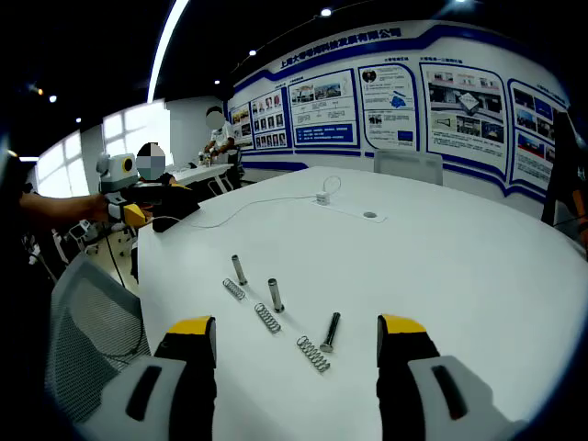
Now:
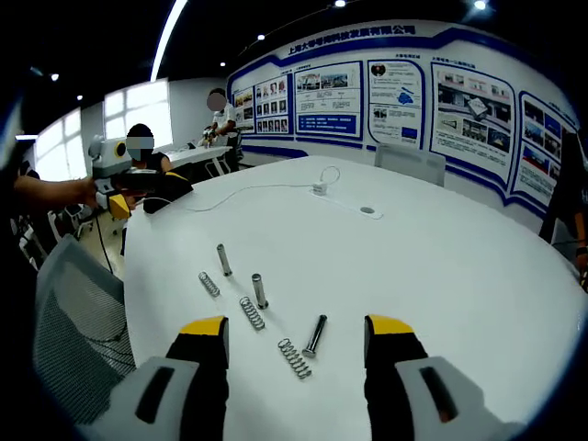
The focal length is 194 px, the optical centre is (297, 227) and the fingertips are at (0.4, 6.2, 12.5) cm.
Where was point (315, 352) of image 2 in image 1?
[332, 346]
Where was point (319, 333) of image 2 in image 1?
[334, 330]
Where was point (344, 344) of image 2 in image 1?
[358, 338]
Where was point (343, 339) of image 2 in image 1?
[356, 334]
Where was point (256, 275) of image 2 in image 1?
[272, 279]
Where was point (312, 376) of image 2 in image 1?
[331, 369]
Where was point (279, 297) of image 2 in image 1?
[294, 300]
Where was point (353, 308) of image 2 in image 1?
[363, 305]
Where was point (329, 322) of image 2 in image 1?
[342, 319]
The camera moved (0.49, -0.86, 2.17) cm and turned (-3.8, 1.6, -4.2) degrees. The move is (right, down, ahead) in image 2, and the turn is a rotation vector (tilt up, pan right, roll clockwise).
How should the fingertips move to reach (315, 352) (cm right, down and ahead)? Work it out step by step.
In image 1: (332, 346)
Lens distortion: significant, but it mostly cancels in the depth
Without the rotation = (332, 346) rotated by (3.8, -1.6, 4.2) degrees = (317, 330)
Disparity in y = 330 − 352 = -22 px
Pixels from centre = 330 − 227 = 103 px
Depth = (focal length × move down − pixels from centre × move ahead) ÷ disparity = (194 × (-0.86) − 103 × 2.17) ÷ (-22) = (-166.84 − 223.51) ÷ (-22) = -390.35 ÷ (-22) = 17.7 cm
Right of the camera ≈ 2.0 cm
Down from the camera ≈ 13.4 cm
Offset = (right, down, depth) − fingertips = (2.0, 13.4, 17.7) − (0.4, 6.2, 12.5) = (1.6, 7.2, 5.2) cm
Would closing now pinch that exact spot? no
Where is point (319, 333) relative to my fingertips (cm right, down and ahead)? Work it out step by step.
In image 1: (334, 330)
Lens distortion: significant, but it mostly cancels in the depth
Without the rotation = (334, 330) rotated by (3.8, -1.6, 4.2) degrees = (320, 316)
Disparity in y = 316 − 333 = -17 px
Pixels from centre = 316 − 227 = 89 px
Depth = (focal length × move down − pixels from centre × move ahead) ÷ disparity = (194 × (-0.86) − 89 × 2.17) ÷ (-17) = (-166.84 − 193.13) ÷ (-17) = -359.97 ÷ (-17) = 21.2 cm
Right of the camera ≈ 2.7 cm
Down from the camera ≈ 13.1 cm
Offset = (right, down, depth) − fingertips = (2.7, 13.1, 21.2) − (0.4, 6.2, 12.5) = (2.3, 6.9, 8.7) cm
Would closing now pinch that exact spot? no
